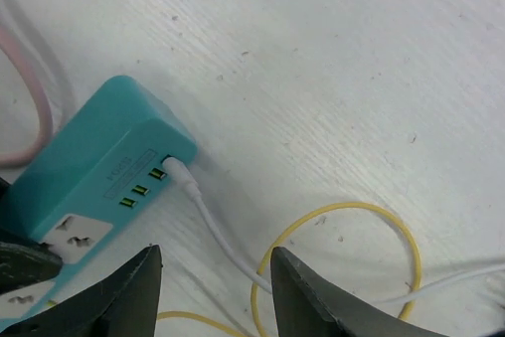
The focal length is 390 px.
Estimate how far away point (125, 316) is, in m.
0.093
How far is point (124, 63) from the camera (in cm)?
22.2
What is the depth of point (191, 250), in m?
0.230
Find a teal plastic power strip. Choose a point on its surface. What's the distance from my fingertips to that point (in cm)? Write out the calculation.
Where the fingertips would meet: at (215, 256), depth ≈ 14.9 cm
Teal plastic power strip: at (98, 173), depth ≈ 17.0 cm
Forward = object depth − fingertip depth = 17.0 − 14.9 = 2.1 cm
Right of the fingertips ≈ -5.1 cm
Down from the fingertips ≈ -3.3 cm
Distance = √(forward² + right² + down²) = √(2.1² + (-5.1)² + (-3.3)²) = 6.4 cm
